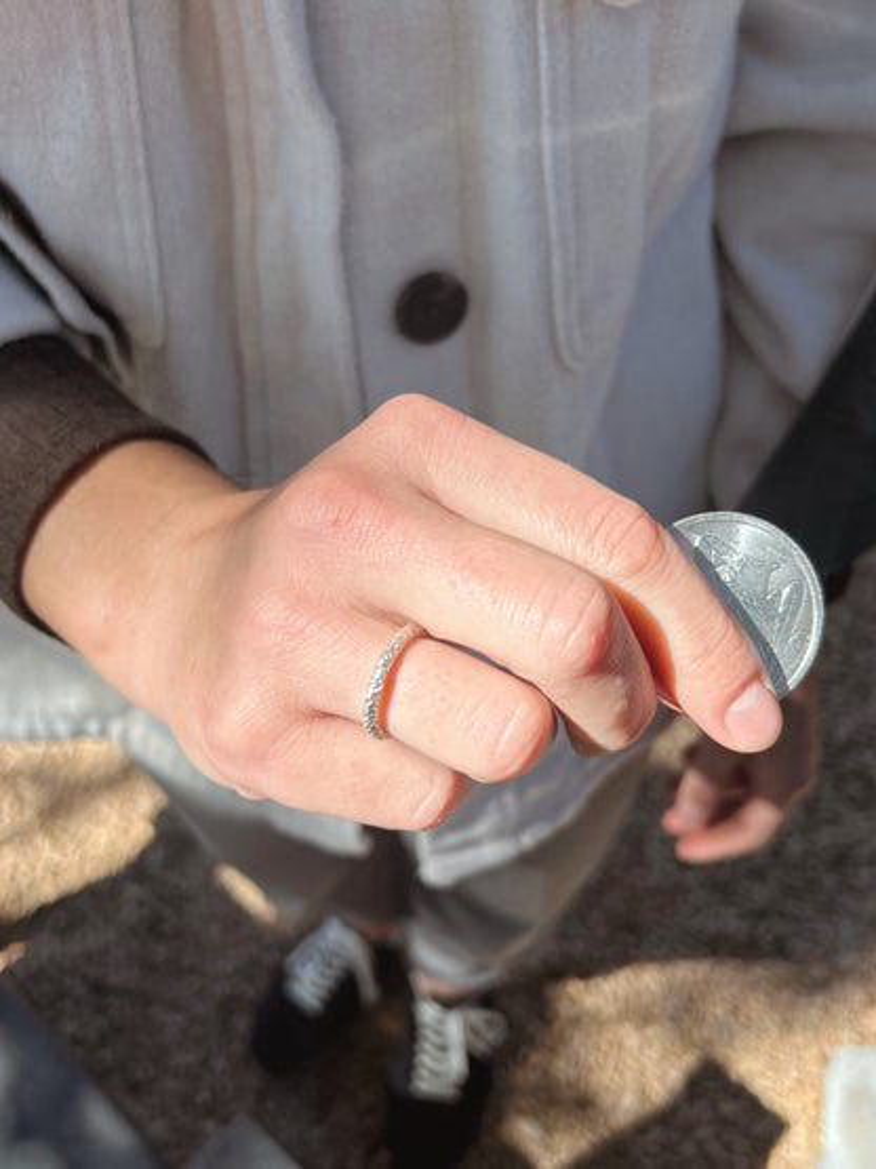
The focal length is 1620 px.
### What size is the silver ring at (x=382, y=679) along its longest edge in centimeters?
1.6 cm.

### How long is the silver coin from one end to the other?
(A) 1.4 cm
(B) 3.0 cm
B

### If you measured from the camera, would the silver ring at (x=382, y=679) or the silver coin be closer?
(A) the silver ring
(B) the silver coin
A

